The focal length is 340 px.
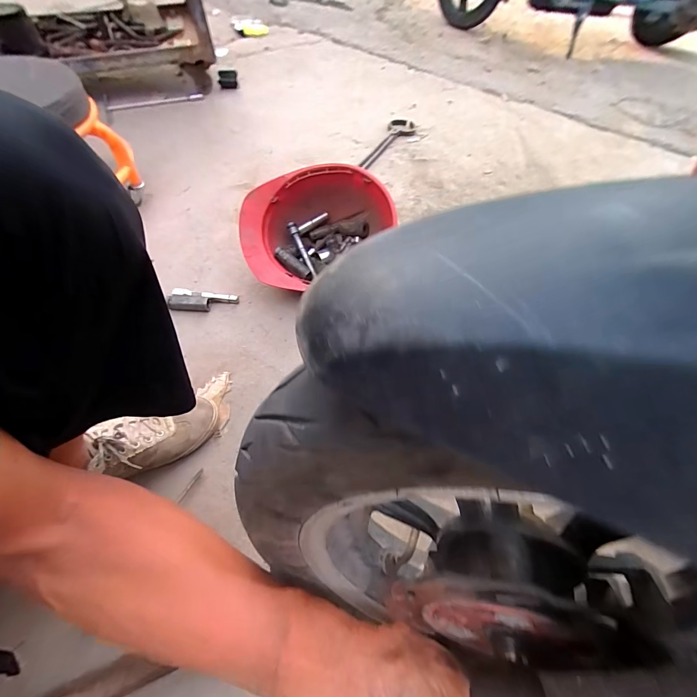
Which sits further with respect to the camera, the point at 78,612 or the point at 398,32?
the point at 398,32

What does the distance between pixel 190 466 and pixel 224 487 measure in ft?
0.201

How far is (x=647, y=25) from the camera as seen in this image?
1.607m

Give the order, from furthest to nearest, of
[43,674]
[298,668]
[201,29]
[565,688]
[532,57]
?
[532,57]
[201,29]
[43,674]
[298,668]
[565,688]

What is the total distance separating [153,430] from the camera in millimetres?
494

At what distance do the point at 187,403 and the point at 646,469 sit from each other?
0.396 meters

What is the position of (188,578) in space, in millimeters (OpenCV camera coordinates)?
(-115, 166, 246)

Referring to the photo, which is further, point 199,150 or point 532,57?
point 532,57

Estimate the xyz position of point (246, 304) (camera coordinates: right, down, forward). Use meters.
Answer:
(-0.202, -0.087, 0.679)

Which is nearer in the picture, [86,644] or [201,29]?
[86,644]

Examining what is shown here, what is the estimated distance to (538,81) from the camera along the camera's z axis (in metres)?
1.391

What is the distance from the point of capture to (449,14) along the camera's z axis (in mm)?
1712

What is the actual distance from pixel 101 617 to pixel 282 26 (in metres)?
2.064

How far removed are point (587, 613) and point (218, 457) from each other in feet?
1.574

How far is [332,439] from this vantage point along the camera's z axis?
0.145 m

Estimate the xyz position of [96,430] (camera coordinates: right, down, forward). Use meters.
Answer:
(-0.340, 0.110, 0.461)

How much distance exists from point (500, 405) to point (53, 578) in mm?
323

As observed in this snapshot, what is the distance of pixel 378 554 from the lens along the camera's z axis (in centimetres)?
30.1

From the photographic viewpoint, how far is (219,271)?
28.27 inches

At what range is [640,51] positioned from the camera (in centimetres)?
173.9

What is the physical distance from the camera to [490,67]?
153.7cm

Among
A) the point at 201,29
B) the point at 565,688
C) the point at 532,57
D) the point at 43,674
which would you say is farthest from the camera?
the point at 532,57

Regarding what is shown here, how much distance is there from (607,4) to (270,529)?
8.070ft
